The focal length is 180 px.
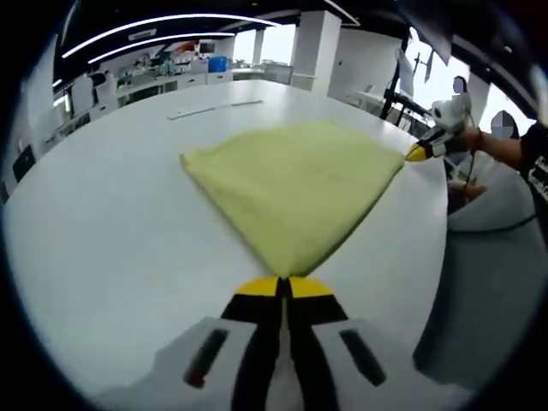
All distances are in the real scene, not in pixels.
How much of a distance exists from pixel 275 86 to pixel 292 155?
82.6 centimetres

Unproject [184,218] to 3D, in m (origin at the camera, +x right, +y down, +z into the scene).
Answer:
(-0.094, 0.016, 0.157)

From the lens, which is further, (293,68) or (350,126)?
(293,68)

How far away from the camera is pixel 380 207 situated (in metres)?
0.204

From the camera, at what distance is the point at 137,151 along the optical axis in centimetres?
24.0

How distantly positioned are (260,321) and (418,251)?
0.189 meters

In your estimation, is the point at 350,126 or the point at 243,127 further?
the point at 350,126

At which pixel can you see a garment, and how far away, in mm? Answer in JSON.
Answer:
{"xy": [295, 188], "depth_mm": 203}

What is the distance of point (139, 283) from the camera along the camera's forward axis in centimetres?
10.1

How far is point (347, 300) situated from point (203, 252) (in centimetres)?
12.2

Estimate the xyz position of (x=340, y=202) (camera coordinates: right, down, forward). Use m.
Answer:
(0.066, 0.001, 0.196)

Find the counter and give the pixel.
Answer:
(103, 231)

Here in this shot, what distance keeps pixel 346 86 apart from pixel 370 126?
4905 millimetres

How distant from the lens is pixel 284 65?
2234mm

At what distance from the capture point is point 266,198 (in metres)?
0.182

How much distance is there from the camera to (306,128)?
1.146ft

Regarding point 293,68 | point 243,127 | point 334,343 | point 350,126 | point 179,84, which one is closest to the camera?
point 334,343

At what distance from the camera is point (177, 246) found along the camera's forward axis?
0.442 ft

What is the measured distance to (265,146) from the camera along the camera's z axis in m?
0.268
